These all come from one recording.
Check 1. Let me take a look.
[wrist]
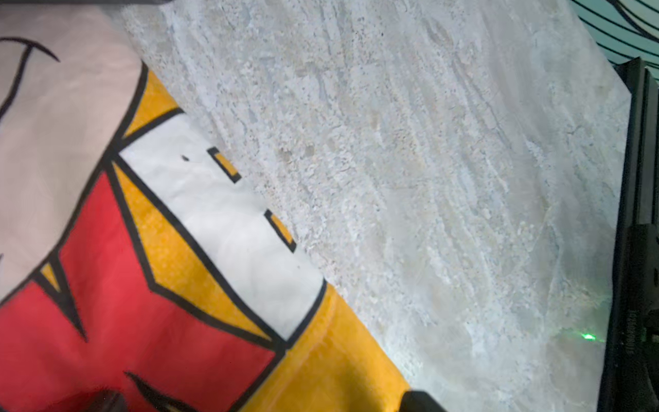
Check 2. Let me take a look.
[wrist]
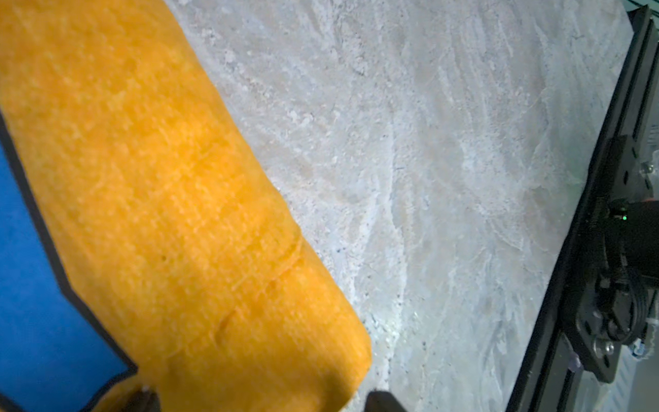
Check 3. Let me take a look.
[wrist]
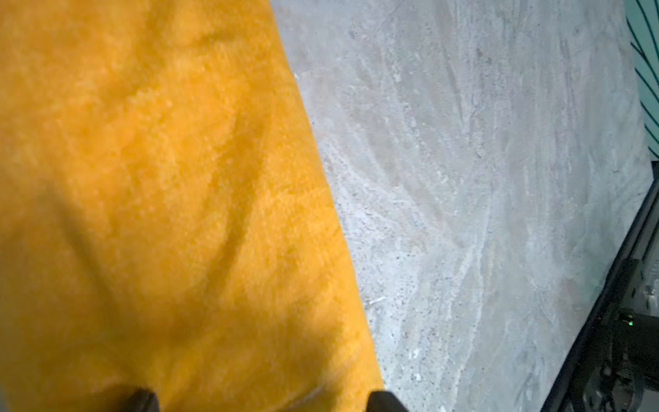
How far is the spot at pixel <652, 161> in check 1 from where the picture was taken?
Around 0.40 metres.
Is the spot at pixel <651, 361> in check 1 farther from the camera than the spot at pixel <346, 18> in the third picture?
Yes.
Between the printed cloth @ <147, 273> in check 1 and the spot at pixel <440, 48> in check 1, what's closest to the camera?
The printed cloth @ <147, 273> in check 1.
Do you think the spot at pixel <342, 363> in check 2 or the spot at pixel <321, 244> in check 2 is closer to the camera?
The spot at pixel <342, 363> in check 2.
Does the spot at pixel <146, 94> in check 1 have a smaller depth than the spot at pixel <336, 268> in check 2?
Yes.
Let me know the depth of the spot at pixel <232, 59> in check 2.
Around 0.13 metres.
